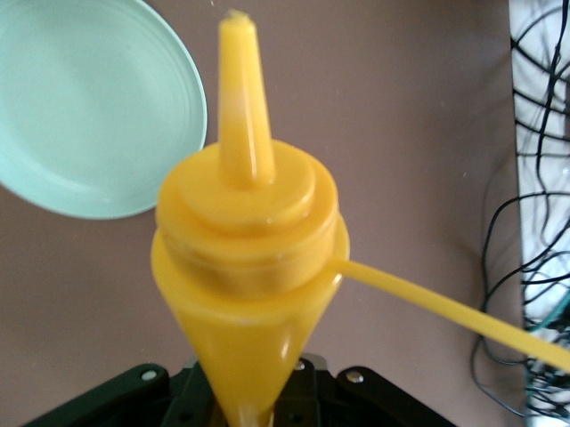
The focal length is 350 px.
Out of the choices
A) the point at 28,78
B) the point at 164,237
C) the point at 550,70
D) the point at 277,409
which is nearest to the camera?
the point at 277,409

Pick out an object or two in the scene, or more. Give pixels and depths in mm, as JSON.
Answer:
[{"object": "yellow squeeze bottle", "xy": [245, 240], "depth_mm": 104}]

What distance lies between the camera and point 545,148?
434mm

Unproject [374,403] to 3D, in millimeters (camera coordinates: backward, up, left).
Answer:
(-97, -53, -25)

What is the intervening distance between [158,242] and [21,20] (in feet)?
0.86

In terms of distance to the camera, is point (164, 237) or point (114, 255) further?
point (114, 255)

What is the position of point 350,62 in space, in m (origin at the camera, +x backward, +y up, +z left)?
(-0.339, 0.150, -0.062)

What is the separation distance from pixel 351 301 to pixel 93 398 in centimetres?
40.8

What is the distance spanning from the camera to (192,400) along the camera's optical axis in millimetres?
93

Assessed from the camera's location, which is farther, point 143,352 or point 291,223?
point 143,352

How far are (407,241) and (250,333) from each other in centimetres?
38.9

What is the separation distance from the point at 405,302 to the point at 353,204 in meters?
0.19

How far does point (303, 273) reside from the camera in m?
0.10

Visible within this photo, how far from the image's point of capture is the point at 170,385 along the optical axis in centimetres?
11.3

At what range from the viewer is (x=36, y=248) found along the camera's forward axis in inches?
13.87

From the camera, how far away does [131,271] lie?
38.6 cm

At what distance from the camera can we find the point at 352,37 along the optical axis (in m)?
0.33

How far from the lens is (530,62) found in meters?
0.38
